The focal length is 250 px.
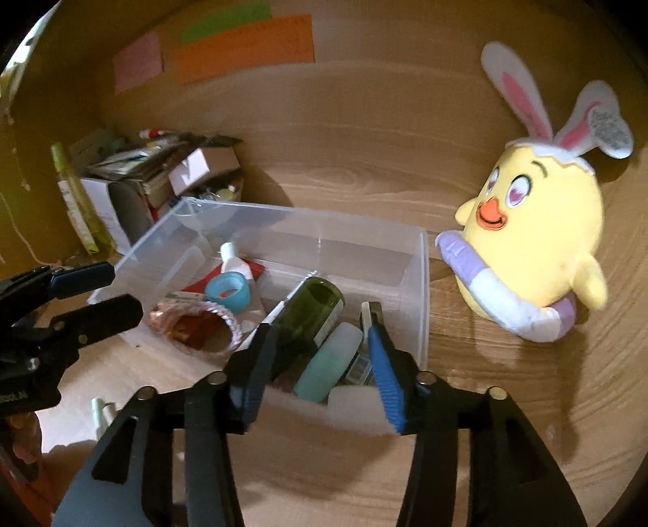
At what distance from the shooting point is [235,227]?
0.259 m

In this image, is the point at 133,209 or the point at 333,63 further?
the point at 133,209

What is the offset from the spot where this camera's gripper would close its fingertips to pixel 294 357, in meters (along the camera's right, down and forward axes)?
(-0.020, 0.030, 0.050)

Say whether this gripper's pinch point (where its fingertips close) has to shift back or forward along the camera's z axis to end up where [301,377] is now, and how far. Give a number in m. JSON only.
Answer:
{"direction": "forward", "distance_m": 0.042}

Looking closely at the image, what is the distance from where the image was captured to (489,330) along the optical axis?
20.5cm

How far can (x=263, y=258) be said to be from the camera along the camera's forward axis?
282mm

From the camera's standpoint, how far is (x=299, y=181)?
0.324m

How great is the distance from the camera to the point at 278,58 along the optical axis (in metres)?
0.210

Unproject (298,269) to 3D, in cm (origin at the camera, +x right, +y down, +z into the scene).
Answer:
(-2.3, 0.1, 27.4)

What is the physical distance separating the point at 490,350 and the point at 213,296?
26.3 centimetres

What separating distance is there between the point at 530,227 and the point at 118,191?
42.7 centimetres

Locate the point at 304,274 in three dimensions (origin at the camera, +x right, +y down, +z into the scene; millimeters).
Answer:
(-16, 6, 269)

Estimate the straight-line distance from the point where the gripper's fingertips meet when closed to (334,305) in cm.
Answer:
6.6

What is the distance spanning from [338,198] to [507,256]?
0.748 feet

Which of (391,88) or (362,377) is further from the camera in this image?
(391,88)

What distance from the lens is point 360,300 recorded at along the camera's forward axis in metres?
0.244

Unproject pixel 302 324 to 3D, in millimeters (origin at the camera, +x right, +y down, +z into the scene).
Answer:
(-13, 41, 182)

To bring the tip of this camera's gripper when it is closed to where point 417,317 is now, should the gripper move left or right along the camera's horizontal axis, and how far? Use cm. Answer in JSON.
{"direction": "right", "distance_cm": 6.3}

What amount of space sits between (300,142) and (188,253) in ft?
0.634

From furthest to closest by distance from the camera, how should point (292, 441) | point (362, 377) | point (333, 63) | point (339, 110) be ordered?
point (339, 110) > point (333, 63) > point (362, 377) > point (292, 441)

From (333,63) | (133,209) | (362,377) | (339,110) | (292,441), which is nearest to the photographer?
(292,441)

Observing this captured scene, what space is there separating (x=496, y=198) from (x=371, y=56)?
19.0 centimetres

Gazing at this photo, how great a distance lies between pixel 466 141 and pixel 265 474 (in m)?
0.366

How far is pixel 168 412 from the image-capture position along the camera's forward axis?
0.061 m

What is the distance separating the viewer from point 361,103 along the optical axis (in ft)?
0.759

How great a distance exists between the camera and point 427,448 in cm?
4.6

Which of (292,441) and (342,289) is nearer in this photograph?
(292,441)
